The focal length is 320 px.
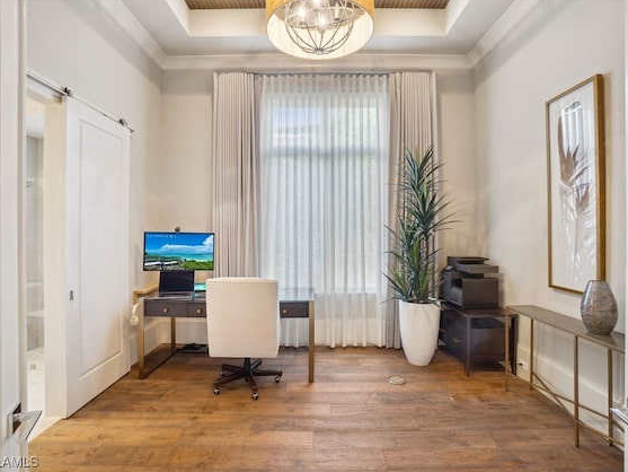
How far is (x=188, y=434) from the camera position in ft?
7.03

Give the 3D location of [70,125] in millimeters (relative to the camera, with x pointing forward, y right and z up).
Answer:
(2353, -1769, 801)

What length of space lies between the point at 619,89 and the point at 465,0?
5.46 ft

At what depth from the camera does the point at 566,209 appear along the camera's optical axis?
234 centimetres

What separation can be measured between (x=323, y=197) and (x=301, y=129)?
2.69 ft

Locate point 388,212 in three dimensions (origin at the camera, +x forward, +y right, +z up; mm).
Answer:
(3614, 854, 266)

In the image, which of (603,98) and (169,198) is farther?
(169,198)

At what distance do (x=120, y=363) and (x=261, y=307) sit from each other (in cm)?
149

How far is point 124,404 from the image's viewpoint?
2512 mm

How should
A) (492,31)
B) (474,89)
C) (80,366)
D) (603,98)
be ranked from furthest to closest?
1. (474,89)
2. (492,31)
3. (80,366)
4. (603,98)

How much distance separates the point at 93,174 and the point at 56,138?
0.36 metres

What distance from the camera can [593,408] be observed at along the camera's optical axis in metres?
2.12

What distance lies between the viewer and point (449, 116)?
374 centimetres

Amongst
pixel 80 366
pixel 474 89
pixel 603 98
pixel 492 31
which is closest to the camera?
pixel 603 98

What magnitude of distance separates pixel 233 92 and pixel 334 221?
1.88 meters

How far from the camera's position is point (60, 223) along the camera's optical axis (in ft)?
7.62

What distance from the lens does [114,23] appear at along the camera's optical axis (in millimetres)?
2874

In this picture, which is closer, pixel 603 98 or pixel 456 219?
pixel 603 98

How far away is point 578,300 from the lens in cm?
226

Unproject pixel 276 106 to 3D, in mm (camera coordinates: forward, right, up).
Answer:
(3681, -427, 1495)

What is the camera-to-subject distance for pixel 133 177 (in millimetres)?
3216

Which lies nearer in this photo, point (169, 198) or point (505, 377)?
point (505, 377)

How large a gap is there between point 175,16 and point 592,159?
370 centimetres
